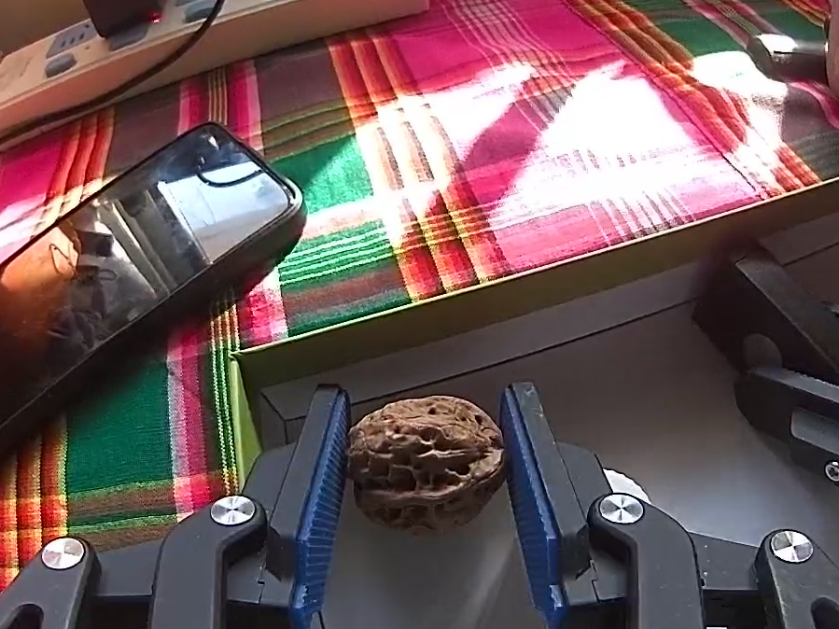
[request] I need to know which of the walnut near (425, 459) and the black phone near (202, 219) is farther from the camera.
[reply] That's the black phone.
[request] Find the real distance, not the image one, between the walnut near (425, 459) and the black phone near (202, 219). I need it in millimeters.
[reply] ~119 mm
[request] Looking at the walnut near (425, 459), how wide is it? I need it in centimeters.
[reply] roughly 2.9 cm
